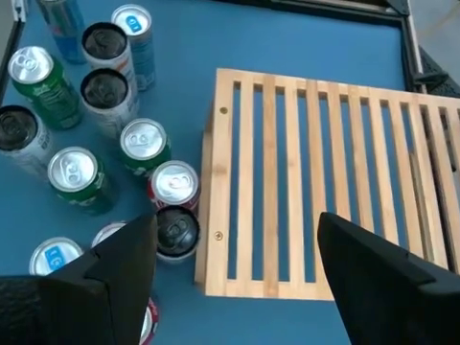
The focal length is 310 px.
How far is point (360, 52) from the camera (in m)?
0.609
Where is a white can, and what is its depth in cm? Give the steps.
Location: (108, 102)
Endpoints: (92, 71), (126, 124)
Span in pixels = sqrt((126 - 92)^2 + (124 - 71)^2) = 63 px
Actual span ≈ 7.2 cm
Depth = focal length * actual span / span in pixels = 310 * 7.2 / 63 = 35.4 cm
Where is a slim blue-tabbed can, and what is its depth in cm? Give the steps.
Location: (72, 25)
Endpoints: (52, 35), (82, 22)
Span in pixels = sqrt((82 - 52)^2 + (35 - 22)^2) = 33 px
Actual span ≈ 4.8 cm
Depth = focal length * actual span / span in pixels = 310 * 4.8 / 33 = 45.1 cm
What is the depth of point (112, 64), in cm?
37.2
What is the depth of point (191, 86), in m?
0.539
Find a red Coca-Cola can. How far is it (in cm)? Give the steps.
Location: (174, 178)
Endpoints: (149, 183), (198, 187)
Span in pixels = sqrt((198 - 149)^2 + (187 - 183)^2) = 49 px
Actual span ≈ 5.8 cm
Depth = focal length * actual span / span in pixels = 310 * 5.8 / 49 = 36.7 cm
